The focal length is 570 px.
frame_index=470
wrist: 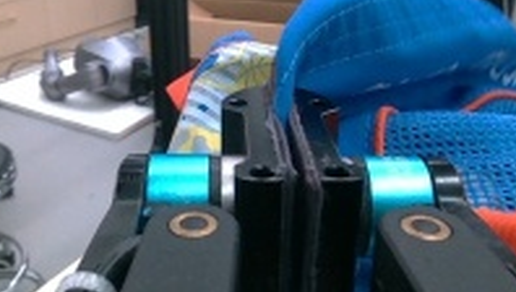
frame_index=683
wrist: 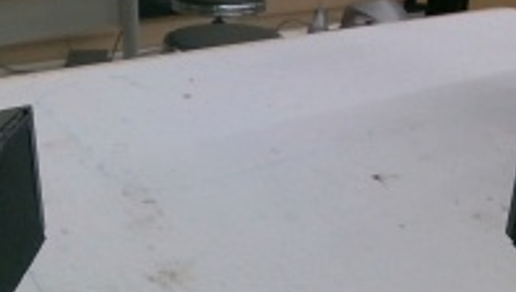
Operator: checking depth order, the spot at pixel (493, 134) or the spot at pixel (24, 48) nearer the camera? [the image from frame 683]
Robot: spot at pixel (493, 134)
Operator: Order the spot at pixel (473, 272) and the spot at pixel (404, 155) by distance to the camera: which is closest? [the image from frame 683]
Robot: spot at pixel (473, 272)
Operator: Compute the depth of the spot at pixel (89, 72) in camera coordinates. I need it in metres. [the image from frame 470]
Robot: 2.44
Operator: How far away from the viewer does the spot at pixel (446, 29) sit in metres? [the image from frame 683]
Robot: 0.61
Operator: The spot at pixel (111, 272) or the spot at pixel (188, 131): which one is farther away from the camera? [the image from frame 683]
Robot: spot at pixel (188, 131)
